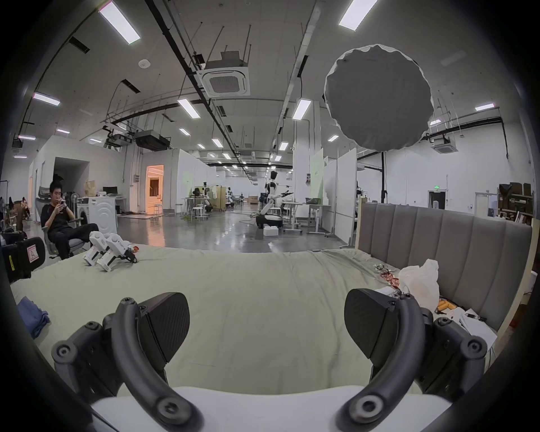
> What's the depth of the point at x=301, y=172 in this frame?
5.678m.
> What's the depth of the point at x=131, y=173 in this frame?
5.008m.
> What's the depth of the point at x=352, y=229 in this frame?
2.486m.
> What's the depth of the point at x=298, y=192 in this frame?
5.660m.
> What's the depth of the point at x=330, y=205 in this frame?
3.600m.
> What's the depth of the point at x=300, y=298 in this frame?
0.521m.
